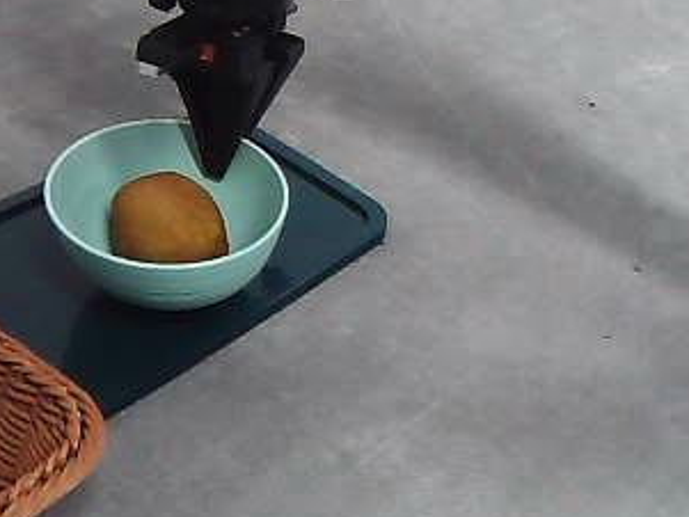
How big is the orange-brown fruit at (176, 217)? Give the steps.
Real size ~ 5.7 cm
Edge pixels: (111, 217), (220, 217)
Apparent size = 220 - 111 = 109 px
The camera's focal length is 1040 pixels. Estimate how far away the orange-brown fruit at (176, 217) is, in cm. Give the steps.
Depth = focal length * real size / apparent size = 1040 * 5.7 / 109 = 54.4 cm
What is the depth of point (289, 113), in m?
0.722
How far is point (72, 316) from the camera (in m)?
0.547
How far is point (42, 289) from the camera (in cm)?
55.8
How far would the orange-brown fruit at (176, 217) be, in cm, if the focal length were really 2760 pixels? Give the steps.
Depth = focal length * real size / apparent size = 2760 * 5.7 / 109 = 144.3 cm
